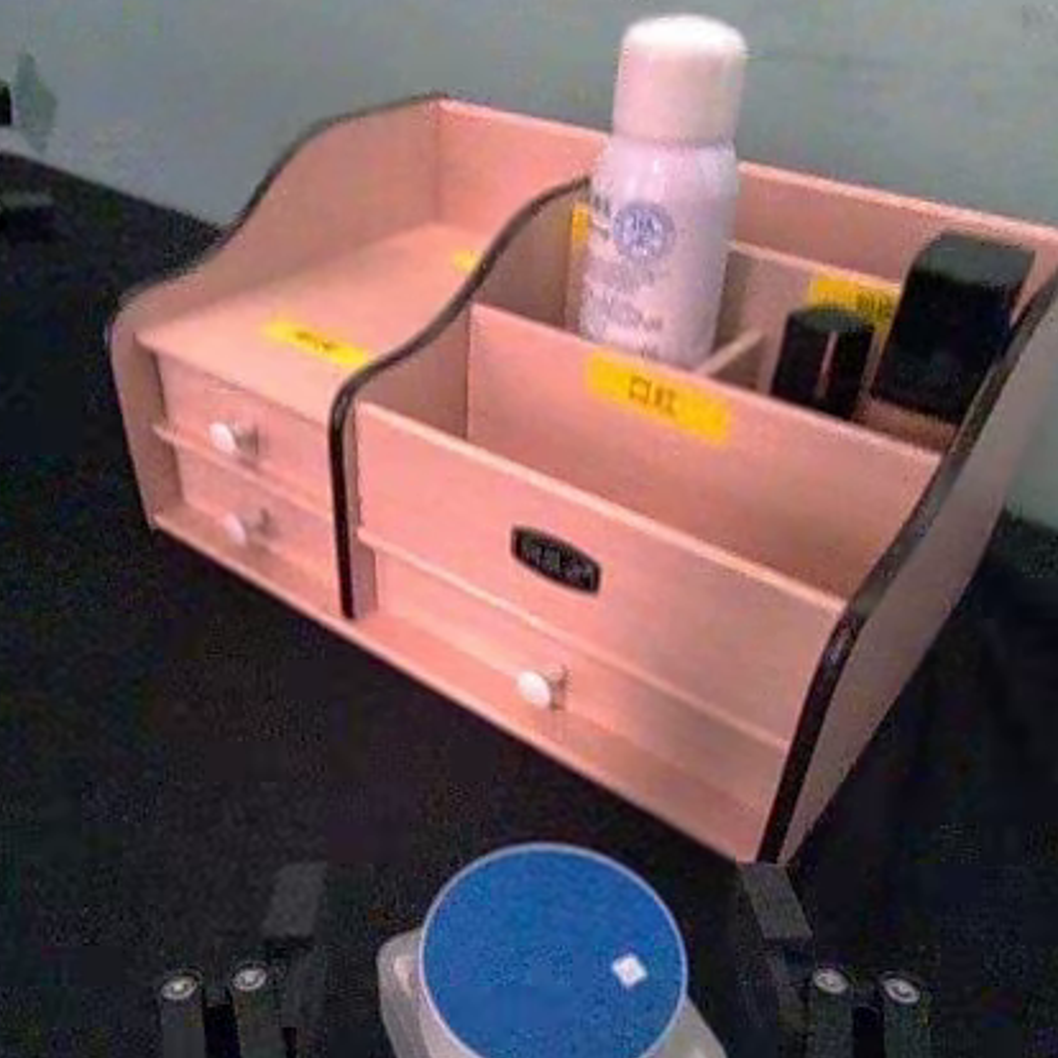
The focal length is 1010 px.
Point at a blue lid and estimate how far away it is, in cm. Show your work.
Position in the image: (555, 967)
Edge pixels: (422, 962), (686, 962)
Size in the image = 686 − 422 = 264 px
True size ≈ 5.2 cm
Distance from the camera = focal length × true size / size in the image = 1010 × 5.2 / 264 = 19.9 cm
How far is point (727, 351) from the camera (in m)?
0.33
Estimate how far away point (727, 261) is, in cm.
33.7
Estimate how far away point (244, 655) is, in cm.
35.3
